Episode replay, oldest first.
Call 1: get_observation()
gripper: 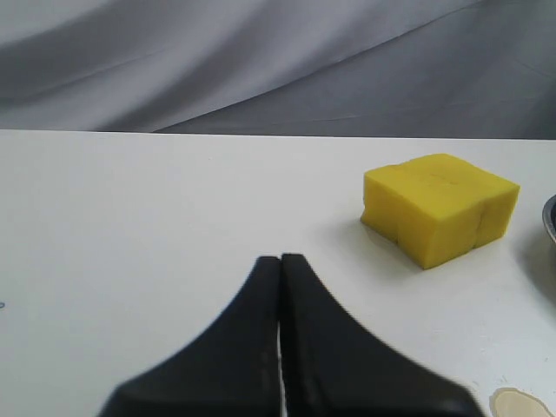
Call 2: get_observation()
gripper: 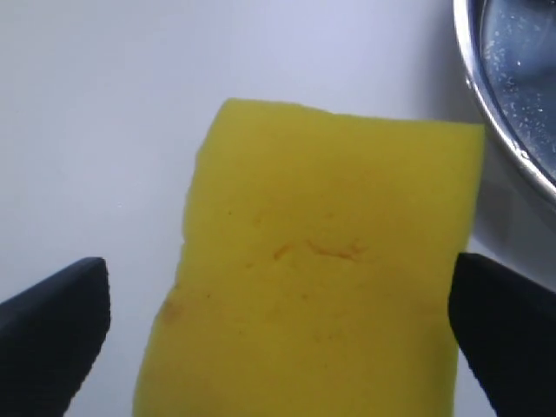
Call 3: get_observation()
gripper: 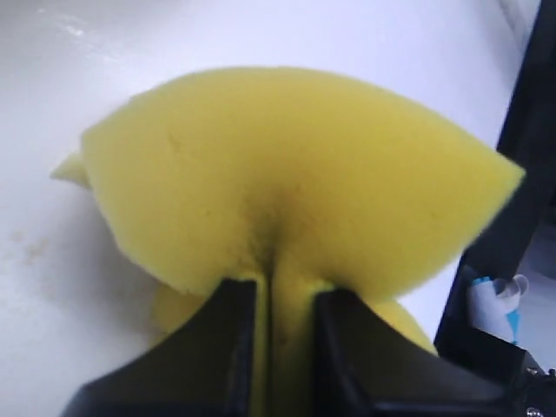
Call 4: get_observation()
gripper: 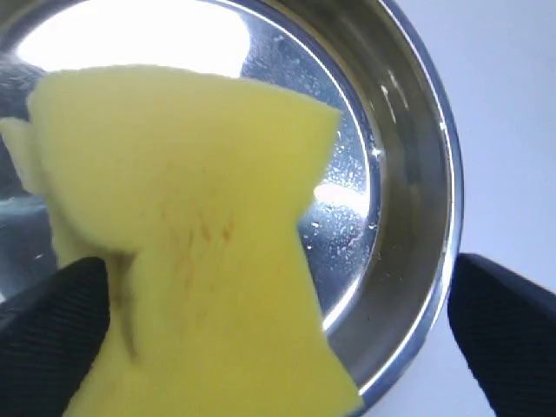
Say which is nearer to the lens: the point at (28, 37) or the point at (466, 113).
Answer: The point at (28, 37).
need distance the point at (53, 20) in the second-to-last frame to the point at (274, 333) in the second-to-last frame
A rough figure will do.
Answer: Approximately 10 centimetres.
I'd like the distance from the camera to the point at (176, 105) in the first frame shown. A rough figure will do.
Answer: Approximately 115 centimetres.
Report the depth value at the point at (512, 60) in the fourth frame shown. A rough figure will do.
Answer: Approximately 26 centimetres.
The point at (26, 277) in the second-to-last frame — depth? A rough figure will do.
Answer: Approximately 12 centimetres.
